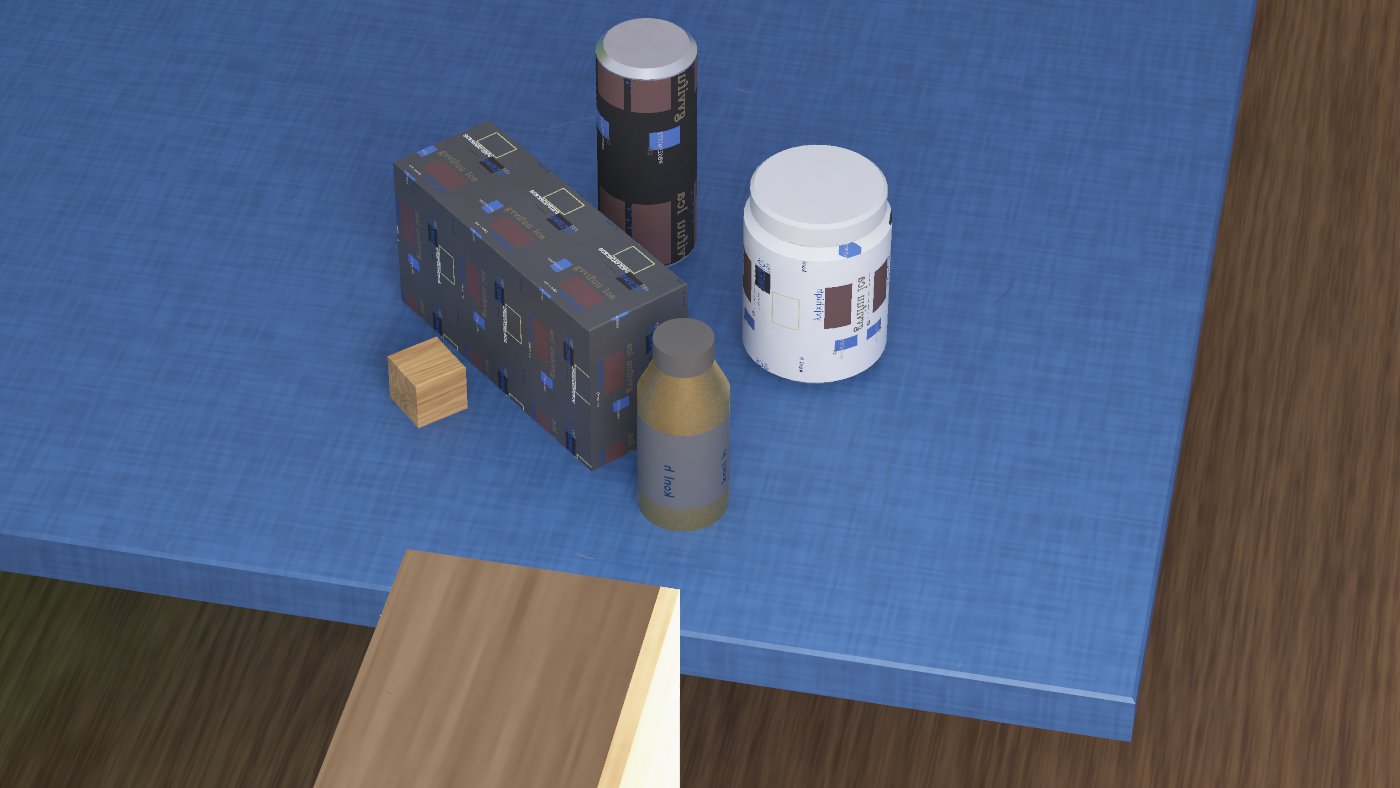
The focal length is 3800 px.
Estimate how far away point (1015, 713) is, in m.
1.826
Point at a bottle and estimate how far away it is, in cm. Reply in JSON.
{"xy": [683, 429], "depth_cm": 184.8}
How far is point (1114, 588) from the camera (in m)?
1.863
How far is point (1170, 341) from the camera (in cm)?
200.5
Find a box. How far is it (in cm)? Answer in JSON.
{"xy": [532, 286], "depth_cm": 189.4}
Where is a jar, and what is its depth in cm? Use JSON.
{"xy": [816, 264], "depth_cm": 191.8}
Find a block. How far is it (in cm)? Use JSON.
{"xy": [427, 382], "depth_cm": 193.4}
